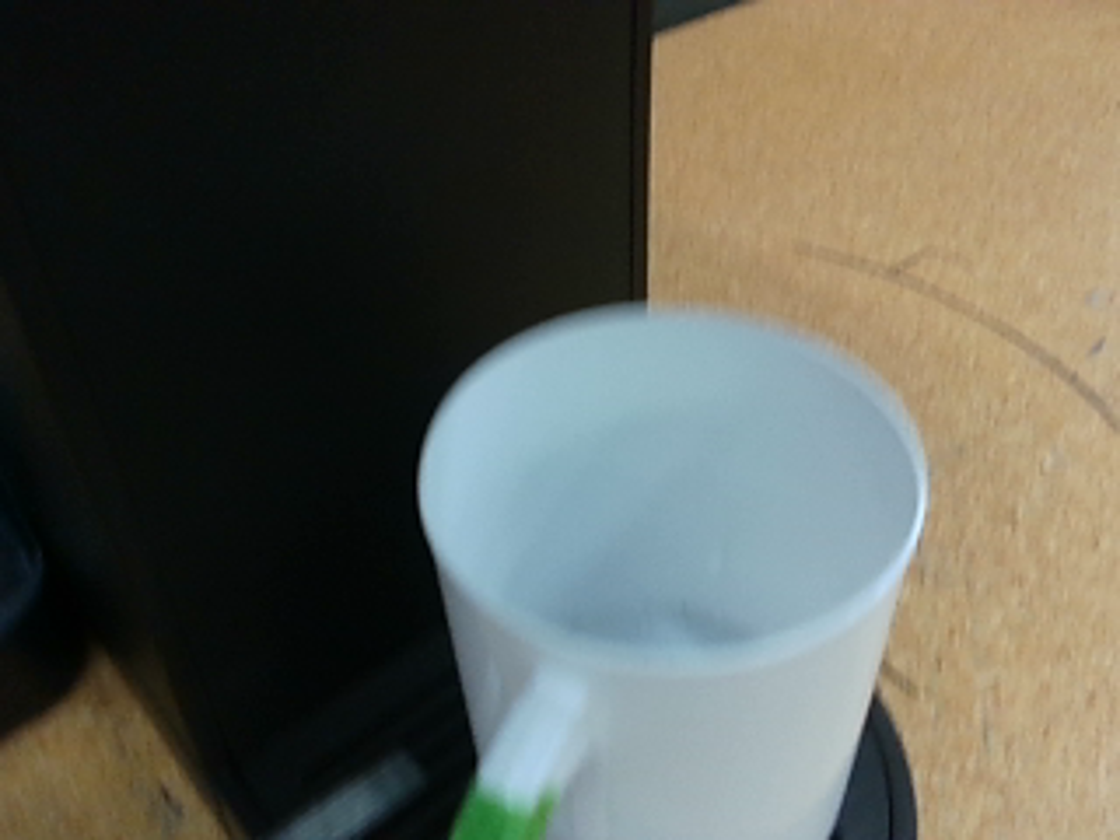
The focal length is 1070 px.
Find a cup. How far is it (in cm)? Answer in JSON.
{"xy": [673, 498], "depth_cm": 20.5}
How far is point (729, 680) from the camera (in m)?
0.131
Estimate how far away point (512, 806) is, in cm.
12.5
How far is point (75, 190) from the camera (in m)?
0.139
